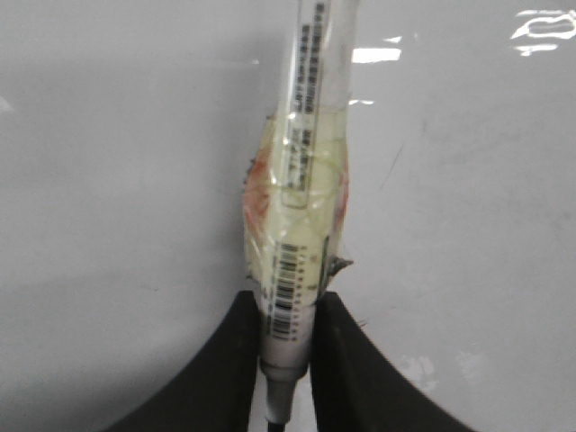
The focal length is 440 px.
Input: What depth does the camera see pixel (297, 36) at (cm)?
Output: 8.8 centimeters
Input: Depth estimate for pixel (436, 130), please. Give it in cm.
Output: 14.2 centimeters
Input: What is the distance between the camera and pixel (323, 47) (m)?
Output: 0.087 meters
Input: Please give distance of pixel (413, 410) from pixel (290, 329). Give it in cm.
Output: 4.1 centimeters
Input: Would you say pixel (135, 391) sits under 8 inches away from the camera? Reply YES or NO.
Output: YES
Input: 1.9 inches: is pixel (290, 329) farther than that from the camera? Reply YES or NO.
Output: YES
